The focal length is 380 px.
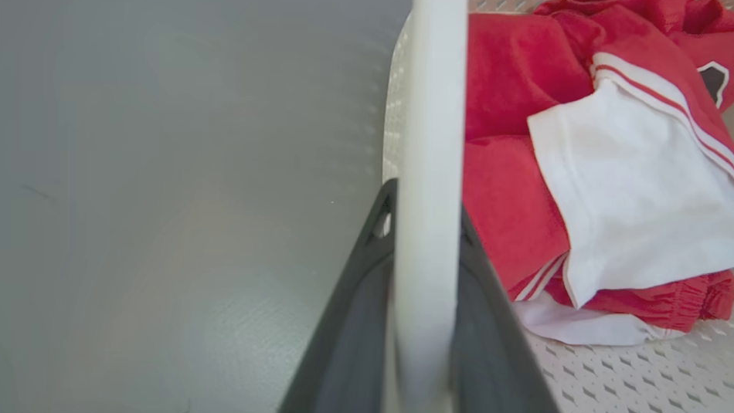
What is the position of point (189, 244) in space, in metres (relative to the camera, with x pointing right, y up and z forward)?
(-0.093, -0.019, 0.210)

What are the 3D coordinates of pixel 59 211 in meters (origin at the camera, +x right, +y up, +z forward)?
(-0.149, -0.002, 0.194)

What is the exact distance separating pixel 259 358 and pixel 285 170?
0.109m

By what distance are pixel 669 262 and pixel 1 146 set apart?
321 millimetres

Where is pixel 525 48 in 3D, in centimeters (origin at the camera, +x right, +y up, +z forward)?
(6.7, 6.8, 15.1)

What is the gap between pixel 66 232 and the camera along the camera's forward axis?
0.645ft

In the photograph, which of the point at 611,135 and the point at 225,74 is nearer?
the point at 611,135

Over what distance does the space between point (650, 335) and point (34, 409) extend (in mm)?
324

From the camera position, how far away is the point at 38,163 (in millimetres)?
188

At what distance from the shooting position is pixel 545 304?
0.200 m

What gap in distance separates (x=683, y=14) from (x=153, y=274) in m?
0.303

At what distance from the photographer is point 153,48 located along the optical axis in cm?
18.7

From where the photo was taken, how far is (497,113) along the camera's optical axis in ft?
0.514

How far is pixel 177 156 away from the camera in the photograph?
0.655ft

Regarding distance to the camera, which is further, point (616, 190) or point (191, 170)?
point (191, 170)

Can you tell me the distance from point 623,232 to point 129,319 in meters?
0.247

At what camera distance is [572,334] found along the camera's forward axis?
7.65 inches

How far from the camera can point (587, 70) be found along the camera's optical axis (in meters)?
0.155

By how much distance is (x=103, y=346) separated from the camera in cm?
21.0

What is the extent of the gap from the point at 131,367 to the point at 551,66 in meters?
0.257

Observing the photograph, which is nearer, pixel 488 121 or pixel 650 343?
pixel 488 121
